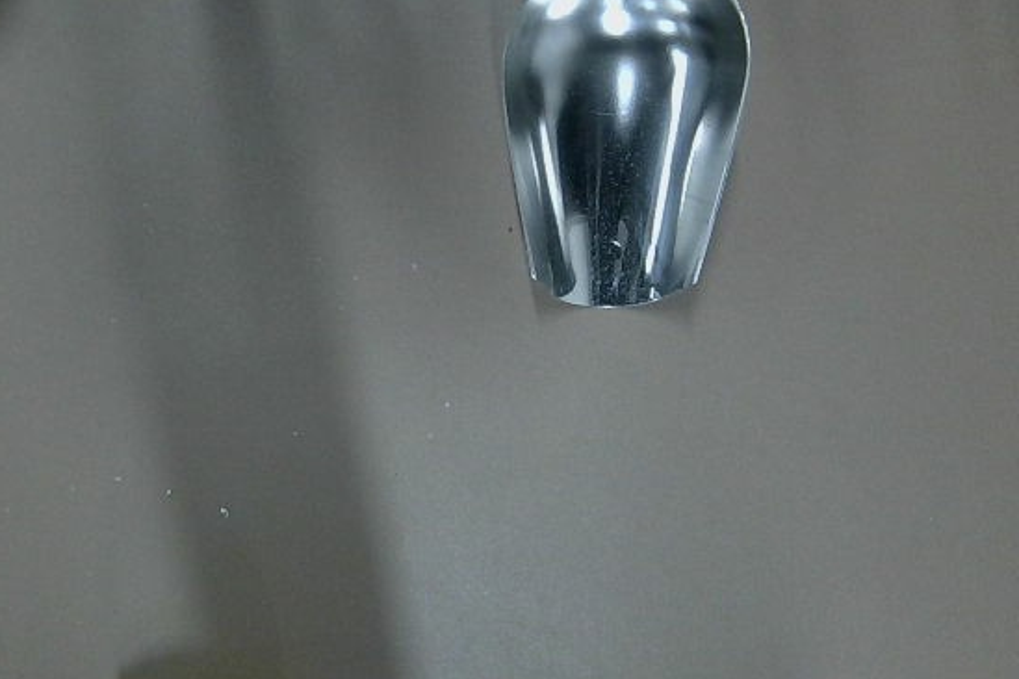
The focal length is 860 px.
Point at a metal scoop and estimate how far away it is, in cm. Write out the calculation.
Pixel: (624, 62)
Endpoints: (505, 77), (747, 77)
Size in pixels = 747 - 505 = 242 px
Real size ≈ 9.5 cm
Depth = focal length * real size / size in pixels = 860 * 9.5 / 242 = 33.8 cm
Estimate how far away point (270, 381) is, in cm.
38.7
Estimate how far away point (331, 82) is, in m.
0.381
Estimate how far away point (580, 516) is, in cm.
38.1
